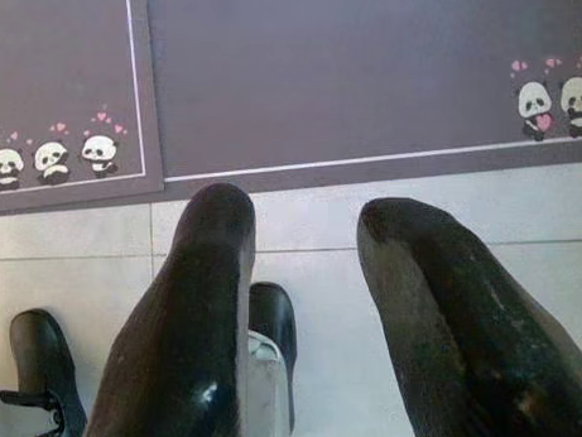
**Quick one: depth of the spot at (x=221, y=82)?
Options: 0.622 meters | 1.307 meters**
0.622 meters

**Quick one: depth of the spot at (x=543, y=288)?
Options: 0.622 meters | 1.367 meters**
0.622 meters

**Quick one: depth of the spot at (x=166, y=92)?
Options: 0.625 meters | 0.334 meters**
0.625 meters

**Quick one: depth of the spot at (x=314, y=408)?
Options: 0.631 meters | 0.297 meters | 0.139 meters**
0.631 meters

